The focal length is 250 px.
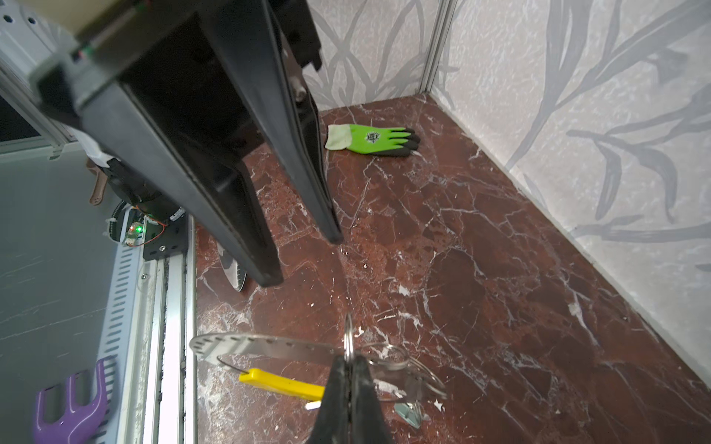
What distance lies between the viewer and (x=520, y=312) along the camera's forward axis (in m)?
0.42

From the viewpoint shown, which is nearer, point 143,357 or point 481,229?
point 143,357

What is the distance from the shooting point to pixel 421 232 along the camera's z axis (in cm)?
50.6

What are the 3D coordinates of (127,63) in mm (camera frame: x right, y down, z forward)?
(-71, -49, 81)

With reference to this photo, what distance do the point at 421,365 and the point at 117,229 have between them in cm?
59.3

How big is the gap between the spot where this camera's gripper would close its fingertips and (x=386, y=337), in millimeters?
326

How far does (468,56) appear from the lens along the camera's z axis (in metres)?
0.68

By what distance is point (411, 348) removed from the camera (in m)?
0.39

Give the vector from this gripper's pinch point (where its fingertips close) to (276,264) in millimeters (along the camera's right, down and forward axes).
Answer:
(-27, -35, 6)

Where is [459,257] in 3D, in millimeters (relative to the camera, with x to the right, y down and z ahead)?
(215, 60, 477)

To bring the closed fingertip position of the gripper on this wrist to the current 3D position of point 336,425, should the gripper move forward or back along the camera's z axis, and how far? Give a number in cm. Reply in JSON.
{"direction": "back", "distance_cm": 3.2}

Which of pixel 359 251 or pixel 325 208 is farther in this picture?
pixel 359 251

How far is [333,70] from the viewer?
0.72 metres

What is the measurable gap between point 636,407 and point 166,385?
0.66m

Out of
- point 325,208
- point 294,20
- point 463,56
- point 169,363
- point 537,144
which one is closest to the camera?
point 325,208

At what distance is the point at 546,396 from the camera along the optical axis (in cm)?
35.6

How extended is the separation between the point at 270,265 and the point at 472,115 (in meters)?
0.79

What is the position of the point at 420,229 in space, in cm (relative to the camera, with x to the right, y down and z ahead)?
(15.0, 1.1, 50.9)

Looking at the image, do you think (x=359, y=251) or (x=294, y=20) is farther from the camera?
(x=359, y=251)

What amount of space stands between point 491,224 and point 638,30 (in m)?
0.34

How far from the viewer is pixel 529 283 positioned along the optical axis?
45.2 centimetres

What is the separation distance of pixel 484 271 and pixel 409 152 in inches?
12.53

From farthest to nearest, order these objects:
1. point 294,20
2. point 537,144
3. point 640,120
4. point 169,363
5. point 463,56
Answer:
1. point 463,56
2. point 537,144
3. point 640,120
4. point 169,363
5. point 294,20

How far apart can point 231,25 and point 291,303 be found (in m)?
0.39

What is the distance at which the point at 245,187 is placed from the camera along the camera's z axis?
0.12 meters

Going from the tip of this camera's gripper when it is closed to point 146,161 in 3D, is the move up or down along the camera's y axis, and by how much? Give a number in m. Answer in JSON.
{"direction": "up", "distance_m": 0.070}

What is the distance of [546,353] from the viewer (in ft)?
1.27
